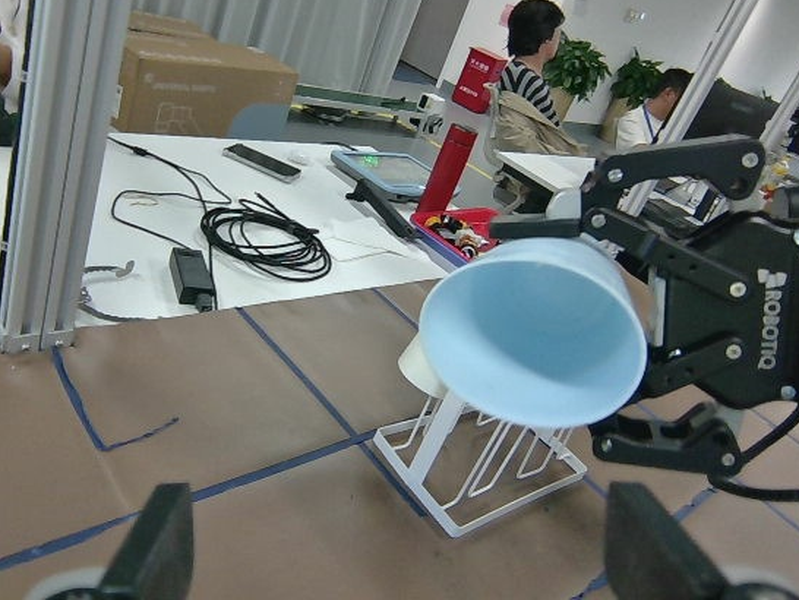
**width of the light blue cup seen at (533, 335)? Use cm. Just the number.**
9.2

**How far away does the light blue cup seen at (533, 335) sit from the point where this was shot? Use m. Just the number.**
0.329

